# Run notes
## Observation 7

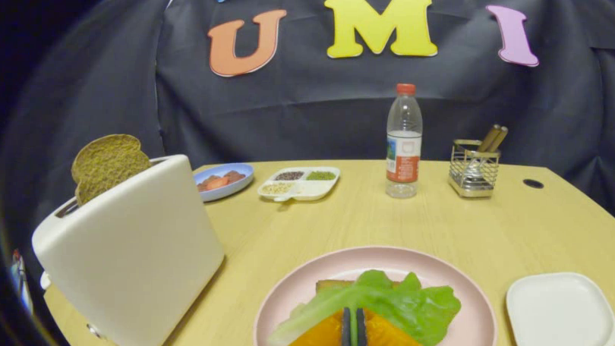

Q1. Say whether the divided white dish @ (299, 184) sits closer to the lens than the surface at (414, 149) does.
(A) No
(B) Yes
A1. (A) No

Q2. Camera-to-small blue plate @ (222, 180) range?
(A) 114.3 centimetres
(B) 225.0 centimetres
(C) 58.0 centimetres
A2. (C) 58.0 centimetres

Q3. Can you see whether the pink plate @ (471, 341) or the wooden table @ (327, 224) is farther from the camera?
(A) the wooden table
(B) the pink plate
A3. (A) the wooden table

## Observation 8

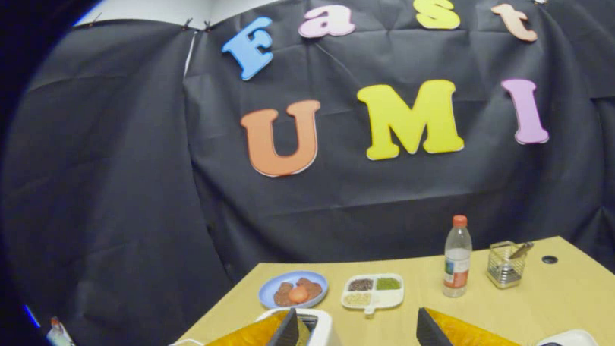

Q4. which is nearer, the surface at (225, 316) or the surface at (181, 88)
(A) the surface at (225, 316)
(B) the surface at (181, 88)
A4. (A) the surface at (225, 316)

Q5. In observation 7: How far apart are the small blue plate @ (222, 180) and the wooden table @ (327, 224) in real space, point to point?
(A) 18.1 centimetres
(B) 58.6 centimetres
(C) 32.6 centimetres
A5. (C) 32.6 centimetres

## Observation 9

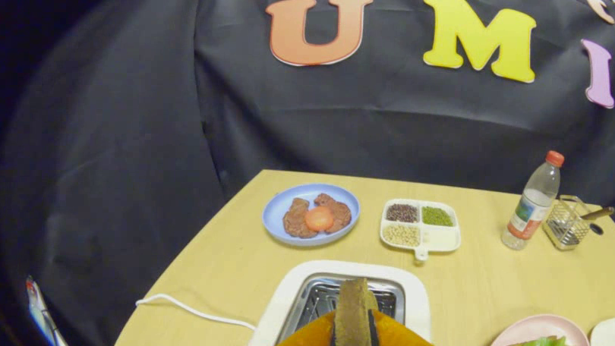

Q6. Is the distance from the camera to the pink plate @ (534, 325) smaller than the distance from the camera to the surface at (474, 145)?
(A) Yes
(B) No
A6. (A) Yes

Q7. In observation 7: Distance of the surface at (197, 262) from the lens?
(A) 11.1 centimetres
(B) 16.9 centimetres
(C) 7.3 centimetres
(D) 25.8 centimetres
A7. (D) 25.8 centimetres

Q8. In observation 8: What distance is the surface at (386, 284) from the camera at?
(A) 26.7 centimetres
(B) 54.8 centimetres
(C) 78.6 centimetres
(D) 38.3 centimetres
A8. (B) 54.8 centimetres

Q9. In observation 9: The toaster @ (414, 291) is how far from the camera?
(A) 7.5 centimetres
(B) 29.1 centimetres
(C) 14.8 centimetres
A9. (C) 14.8 centimetres

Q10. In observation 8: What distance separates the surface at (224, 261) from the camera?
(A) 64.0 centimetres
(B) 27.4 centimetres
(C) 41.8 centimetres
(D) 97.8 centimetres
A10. (D) 97.8 centimetres

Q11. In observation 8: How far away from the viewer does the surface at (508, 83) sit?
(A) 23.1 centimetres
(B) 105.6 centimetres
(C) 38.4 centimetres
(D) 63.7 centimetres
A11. (D) 63.7 centimetres

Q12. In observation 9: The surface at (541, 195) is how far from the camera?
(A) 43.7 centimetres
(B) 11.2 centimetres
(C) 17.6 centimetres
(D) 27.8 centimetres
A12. (D) 27.8 centimetres

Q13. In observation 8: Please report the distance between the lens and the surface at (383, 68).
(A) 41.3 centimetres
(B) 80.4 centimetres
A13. (B) 80.4 centimetres

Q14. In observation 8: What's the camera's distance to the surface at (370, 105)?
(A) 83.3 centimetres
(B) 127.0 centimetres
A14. (A) 83.3 centimetres

